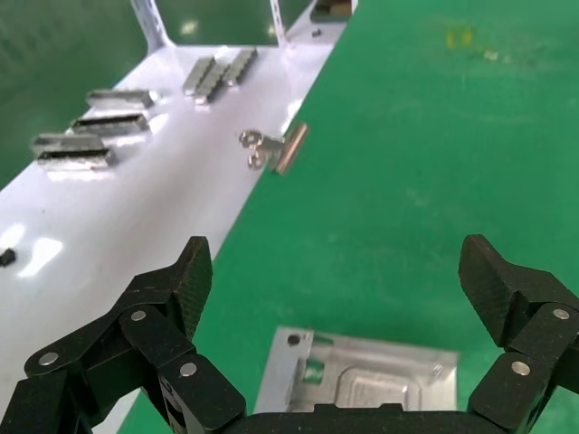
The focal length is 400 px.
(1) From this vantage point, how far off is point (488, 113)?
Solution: About 38.5 centimetres
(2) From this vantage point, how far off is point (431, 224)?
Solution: About 31.0 centimetres
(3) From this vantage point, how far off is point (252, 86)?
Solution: About 64.2 centimetres
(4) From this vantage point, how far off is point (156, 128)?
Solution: About 60.1 centimetres
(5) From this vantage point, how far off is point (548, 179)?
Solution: About 32.0 centimetres
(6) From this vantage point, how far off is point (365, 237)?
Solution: About 31.3 centimetres
